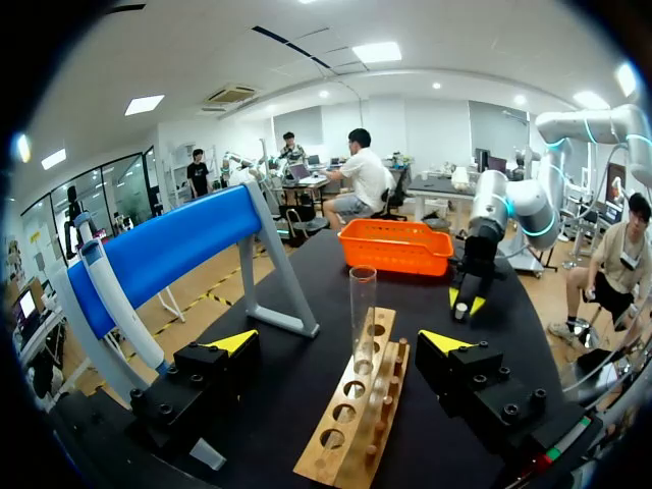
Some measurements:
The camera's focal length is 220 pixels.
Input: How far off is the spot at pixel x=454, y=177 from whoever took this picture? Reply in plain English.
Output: The distance from the camera to the spot at pixel x=454, y=177 comes out to 1.87 meters.
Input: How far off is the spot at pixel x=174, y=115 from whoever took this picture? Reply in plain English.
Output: The distance from the camera to the spot at pixel x=174, y=115 comes out to 2.73 meters.
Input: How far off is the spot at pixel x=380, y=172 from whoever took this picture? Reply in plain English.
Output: The distance from the camera to the spot at pixel x=380, y=172 comes out to 2.02 meters.
